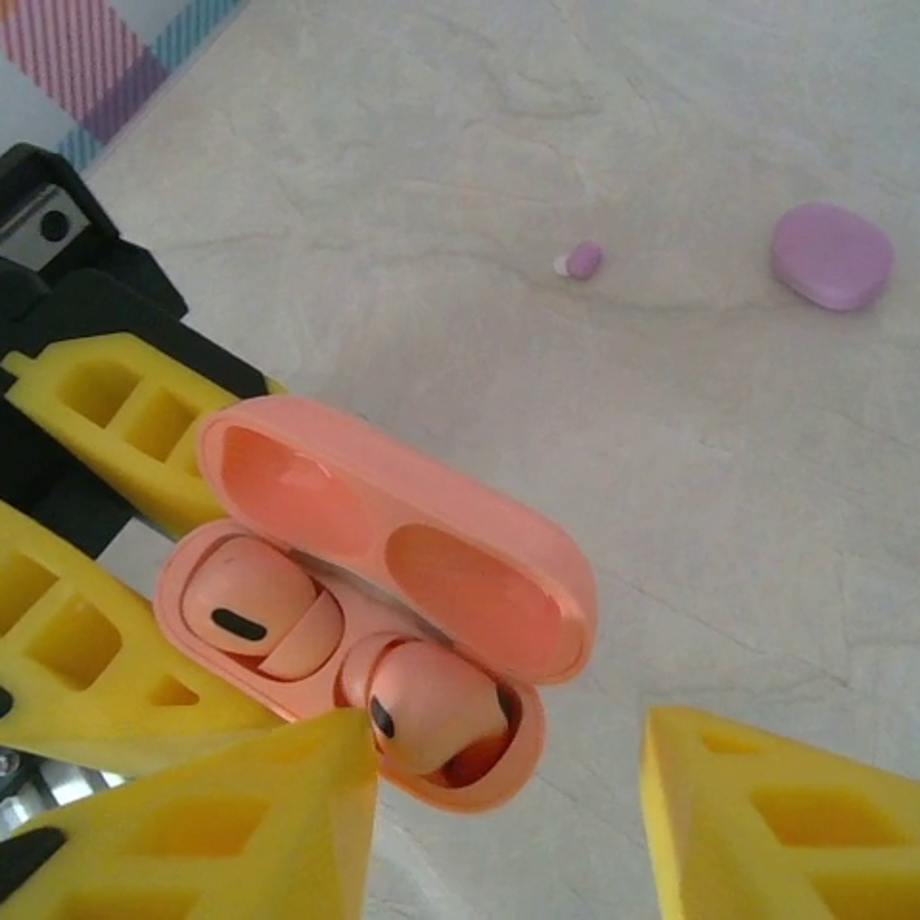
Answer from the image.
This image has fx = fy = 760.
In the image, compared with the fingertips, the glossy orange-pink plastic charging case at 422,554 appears higher.
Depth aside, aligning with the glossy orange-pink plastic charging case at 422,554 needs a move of 1 cm to the left and 2 cm up.
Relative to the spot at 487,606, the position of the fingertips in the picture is lower.
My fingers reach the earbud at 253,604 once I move 3 cm to the left, 1 cm up and 1 cm forward.
